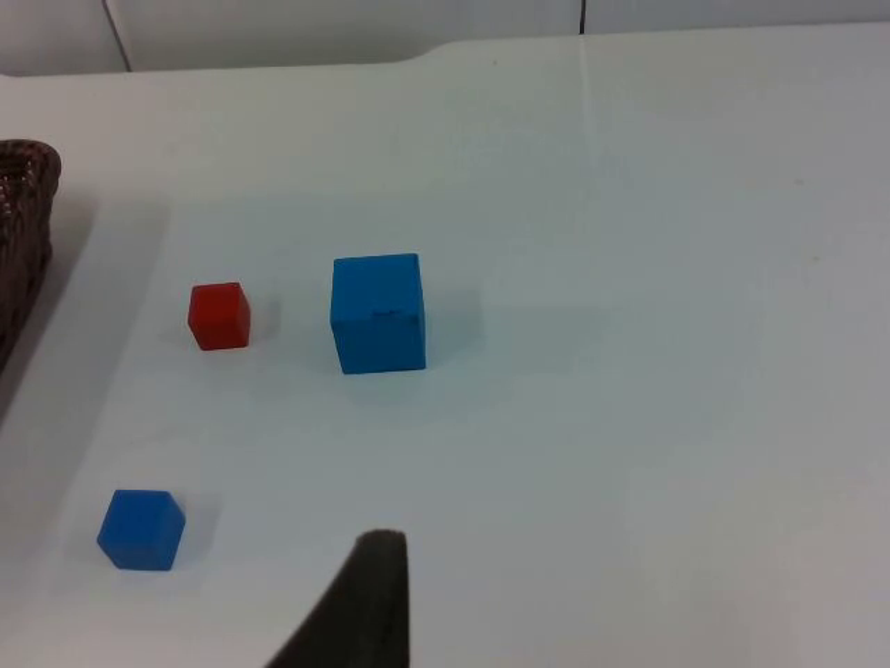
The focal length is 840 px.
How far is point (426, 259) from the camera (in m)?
0.56
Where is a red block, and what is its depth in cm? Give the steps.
Pixel: (220, 315)
Edges: (219, 284), (219, 350)
Apparent size = 350 − 284 = 66 px
True size ≈ 4.0 cm
Distance = focal length × true size / apparent size = 840 × 4.0 / 66 = 50.9 cm
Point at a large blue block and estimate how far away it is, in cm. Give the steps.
Pixel: (377, 313)
Edges: (373, 256), (381, 372)
Apparent size = √((381 − 373)² + (372 − 256)²) = 116 px
True size ≈ 6.7 cm
Distance = focal length × true size / apparent size = 840 × 6.7 / 116 = 48.5 cm
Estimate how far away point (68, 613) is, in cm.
41.6
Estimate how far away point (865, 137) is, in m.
0.61
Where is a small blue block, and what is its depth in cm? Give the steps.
Pixel: (141, 529)
Edges: (101, 528), (183, 532)
Apparent size = √((183 − 101)² + (532 − 528)²) = 82 px
True size ≈ 4.0 cm
Distance = focal length × true size / apparent size = 840 × 4.0 / 82 = 41.0 cm
